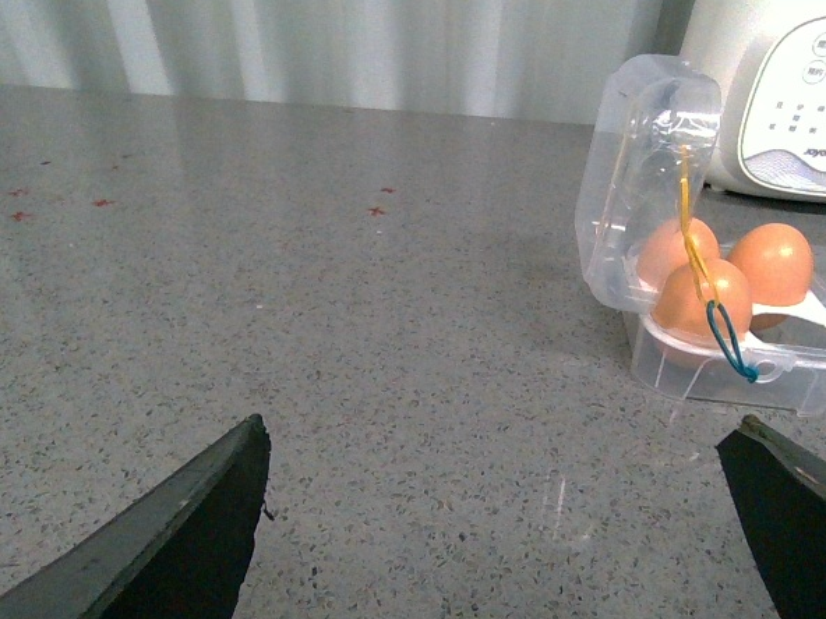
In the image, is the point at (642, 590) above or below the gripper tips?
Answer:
Below.
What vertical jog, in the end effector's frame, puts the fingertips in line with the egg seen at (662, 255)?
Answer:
3.9 cm down.
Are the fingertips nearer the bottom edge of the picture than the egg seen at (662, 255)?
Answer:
Yes.
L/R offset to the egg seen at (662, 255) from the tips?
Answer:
9.7 cm right.
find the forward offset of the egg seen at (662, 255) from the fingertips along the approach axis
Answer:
17.3 cm.
